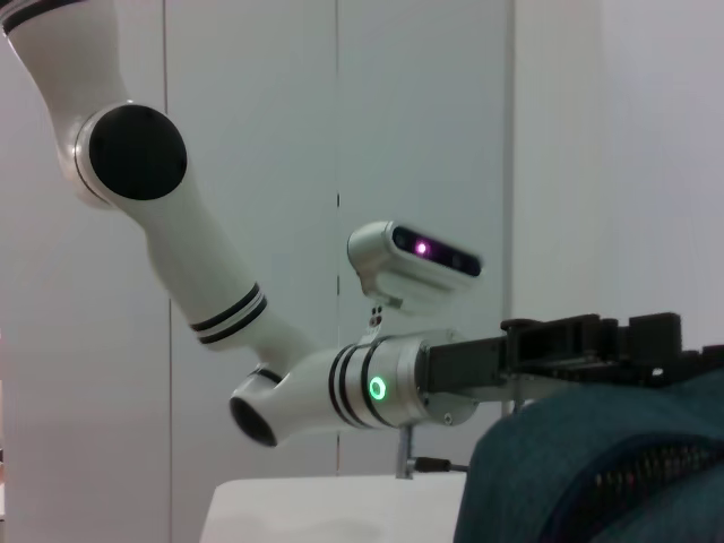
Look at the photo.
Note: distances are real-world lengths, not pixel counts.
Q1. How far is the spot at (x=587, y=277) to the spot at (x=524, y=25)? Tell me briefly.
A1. ~0.55 m

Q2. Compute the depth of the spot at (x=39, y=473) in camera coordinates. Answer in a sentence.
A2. That's 1.51 m.

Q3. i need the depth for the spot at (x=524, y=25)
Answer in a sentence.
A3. It's 1.37 m away.

